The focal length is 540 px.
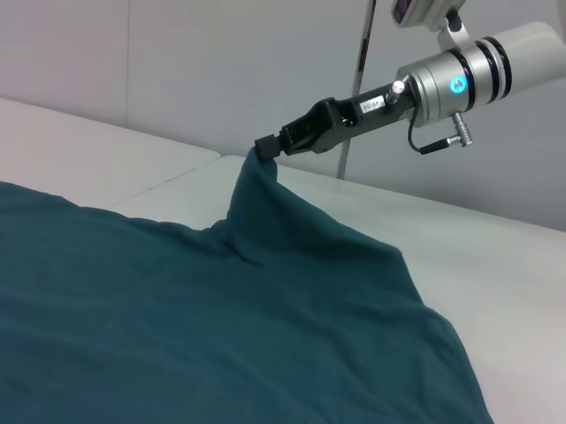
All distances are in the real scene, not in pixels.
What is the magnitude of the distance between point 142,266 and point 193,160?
0.36 m

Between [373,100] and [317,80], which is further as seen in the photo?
[317,80]

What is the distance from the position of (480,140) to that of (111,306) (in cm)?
53.7

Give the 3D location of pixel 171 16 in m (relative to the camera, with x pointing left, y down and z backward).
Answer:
(0.162, -0.306, -0.832)

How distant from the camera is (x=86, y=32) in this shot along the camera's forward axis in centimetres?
90.3

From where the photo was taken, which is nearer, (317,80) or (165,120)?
(317,80)

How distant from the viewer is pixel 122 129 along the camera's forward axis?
3.018ft

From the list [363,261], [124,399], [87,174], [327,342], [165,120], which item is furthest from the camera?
[165,120]

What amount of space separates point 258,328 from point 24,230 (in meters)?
0.26

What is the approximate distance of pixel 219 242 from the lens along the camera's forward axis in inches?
21.01

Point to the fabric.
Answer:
(222, 328)

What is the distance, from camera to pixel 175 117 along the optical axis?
2.937 ft

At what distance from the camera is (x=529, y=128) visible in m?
0.71

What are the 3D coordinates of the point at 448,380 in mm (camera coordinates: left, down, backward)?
(-120, 115, -380)

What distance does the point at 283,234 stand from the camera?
516mm

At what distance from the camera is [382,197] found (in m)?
0.76

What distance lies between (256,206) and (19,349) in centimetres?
24.0

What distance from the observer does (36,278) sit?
441 millimetres
